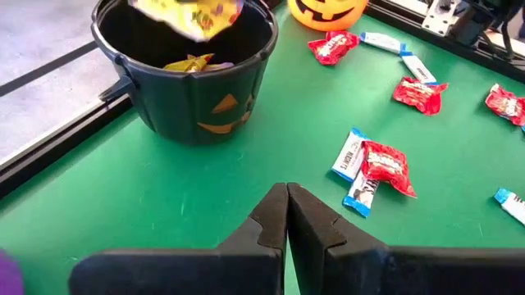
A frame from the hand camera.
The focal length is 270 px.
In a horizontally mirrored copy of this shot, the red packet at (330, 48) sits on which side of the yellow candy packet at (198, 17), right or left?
Left.

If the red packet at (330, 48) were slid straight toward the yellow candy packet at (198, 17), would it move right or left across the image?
Left.

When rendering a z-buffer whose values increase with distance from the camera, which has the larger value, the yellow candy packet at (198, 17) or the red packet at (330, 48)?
The red packet.

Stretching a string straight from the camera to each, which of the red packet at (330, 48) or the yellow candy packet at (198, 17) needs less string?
The yellow candy packet.

